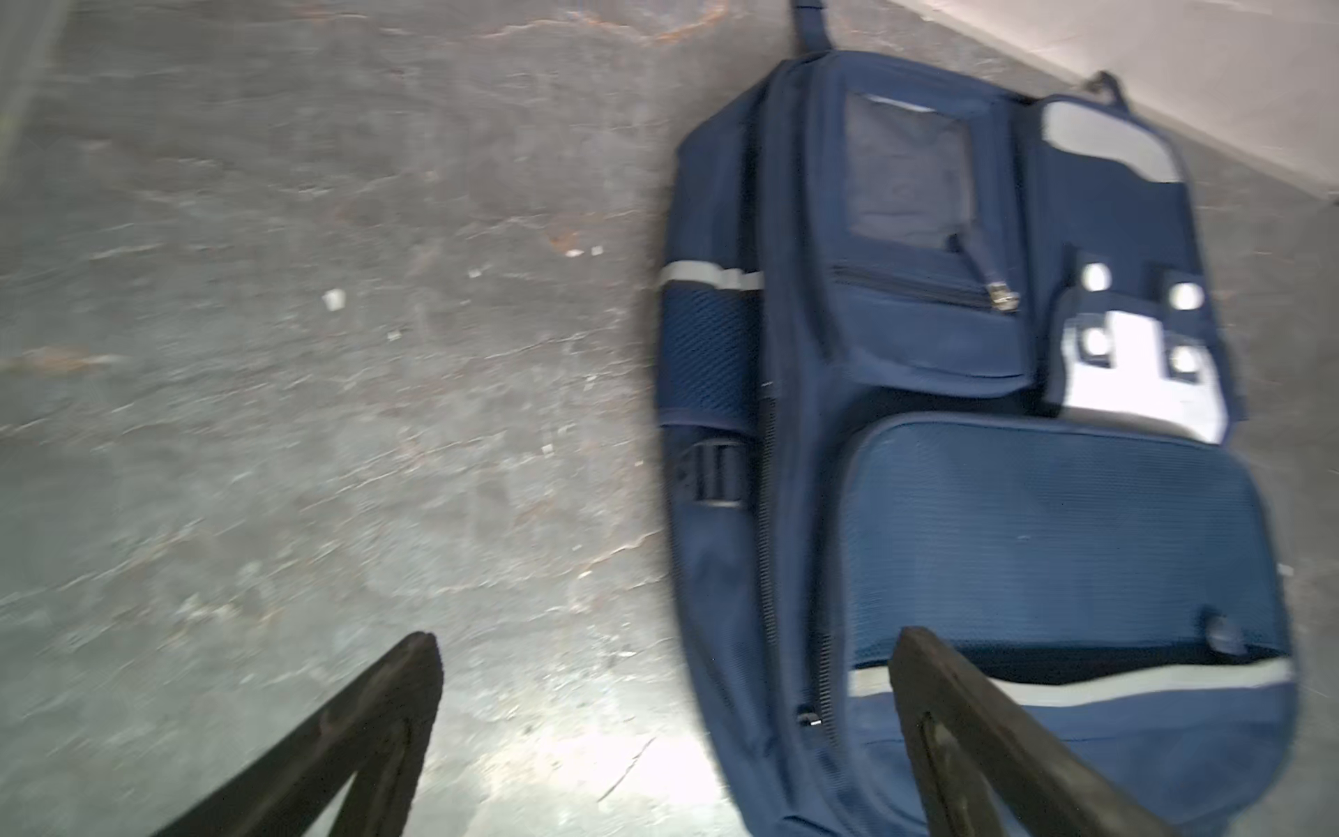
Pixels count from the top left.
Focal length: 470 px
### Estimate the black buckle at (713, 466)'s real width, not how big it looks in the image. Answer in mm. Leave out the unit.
38

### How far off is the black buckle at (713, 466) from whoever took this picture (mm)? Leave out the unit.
238

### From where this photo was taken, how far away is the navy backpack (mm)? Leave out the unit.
221

